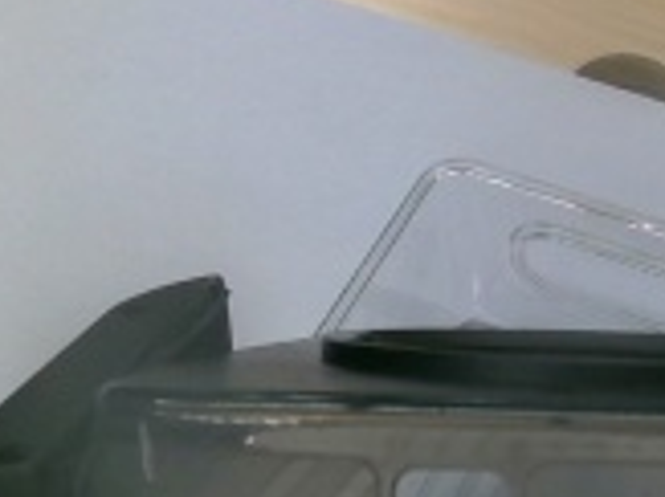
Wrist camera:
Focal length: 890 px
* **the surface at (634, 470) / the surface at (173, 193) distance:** 11.4 inches.
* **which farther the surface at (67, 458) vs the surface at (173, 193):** The surface at (173, 193).
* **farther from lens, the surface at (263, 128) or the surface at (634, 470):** The surface at (263, 128).
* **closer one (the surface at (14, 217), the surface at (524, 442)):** The surface at (524, 442).
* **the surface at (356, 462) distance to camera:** 2.8 inches.
